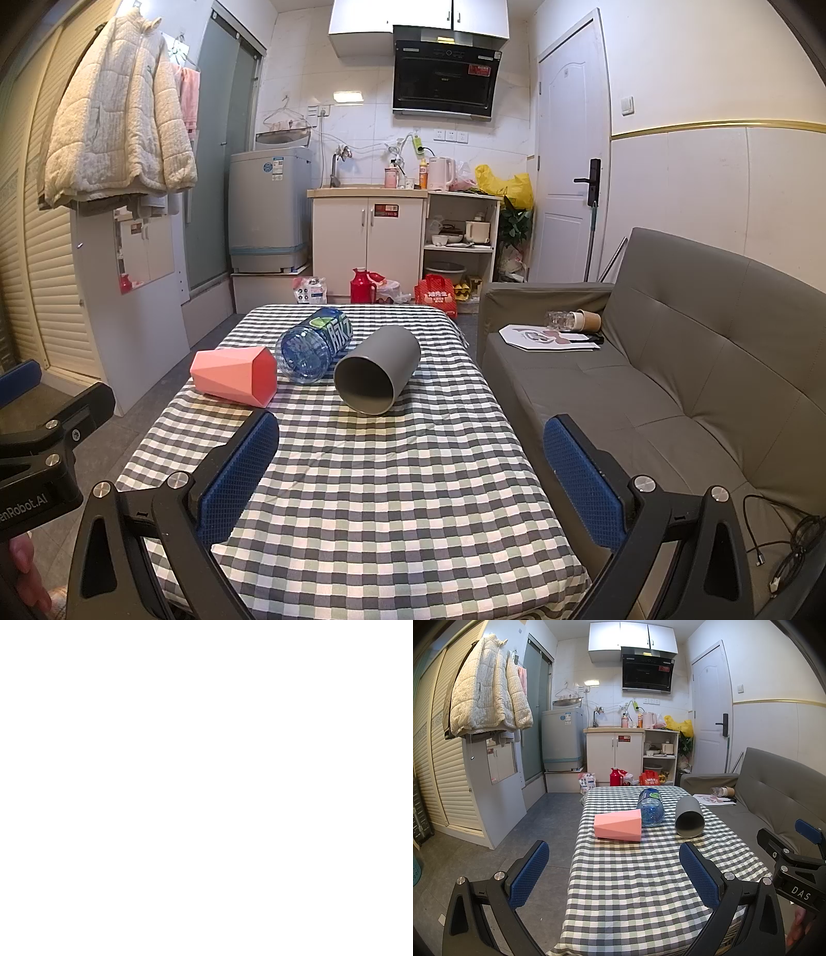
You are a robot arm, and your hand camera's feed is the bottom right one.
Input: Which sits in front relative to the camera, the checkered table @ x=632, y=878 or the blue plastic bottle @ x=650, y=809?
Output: the checkered table
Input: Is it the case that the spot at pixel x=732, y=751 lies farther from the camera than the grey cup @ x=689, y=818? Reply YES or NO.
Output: YES
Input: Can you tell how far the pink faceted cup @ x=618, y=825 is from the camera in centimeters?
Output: about 30.6cm
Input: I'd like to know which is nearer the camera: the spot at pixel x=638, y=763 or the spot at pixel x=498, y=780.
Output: the spot at pixel x=498, y=780
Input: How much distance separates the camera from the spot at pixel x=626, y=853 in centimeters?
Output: about 29.2cm
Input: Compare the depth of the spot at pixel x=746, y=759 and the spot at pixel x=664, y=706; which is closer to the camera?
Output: the spot at pixel x=746, y=759
